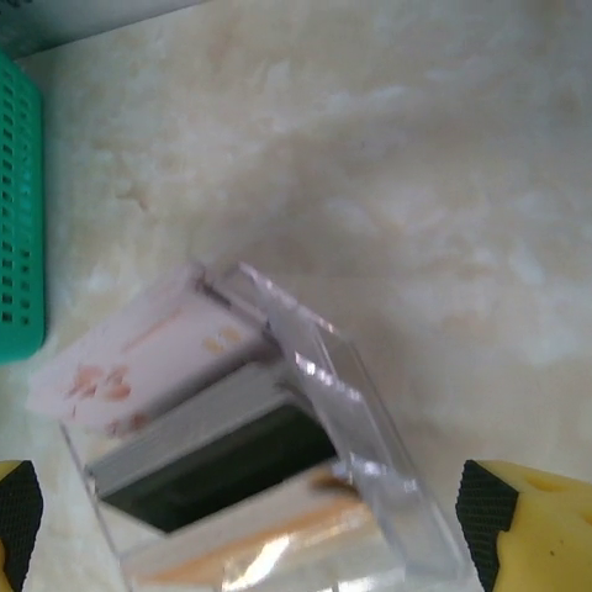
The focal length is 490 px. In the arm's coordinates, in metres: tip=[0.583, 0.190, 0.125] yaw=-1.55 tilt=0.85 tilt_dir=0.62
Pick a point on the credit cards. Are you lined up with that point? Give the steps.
Credit cards: at (199, 434)
Going straight down, the gripper lands at: (362, 458)
Gap right in the image ≈ -0.043 m
Gap up in the image ≈ 0.007 m
Image right, in the arm's axes = (cos(yaw), sin(yaw)) = (cos(-1.55), sin(-1.55)) = (0.021, -1.000)
Image up, in the arm's axes = (-sin(yaw), cos(yaw)) = (1.000, 0.021)
Move = gap right · image right + gap up · image up = -0.043 · (0.021, -1.000) + 0.007 · (1.000, 0.021) = (0.006, 0.043) m
Goal = tip + move = (0.583, 0.190) + (0.006, 0.043) = (0.589, 0.233) m
Length of the move = √(0.006² + 0.043²) = 0.043 m
Lined up (within 0.02 m)? 0.043 ≥ 0.02, so no
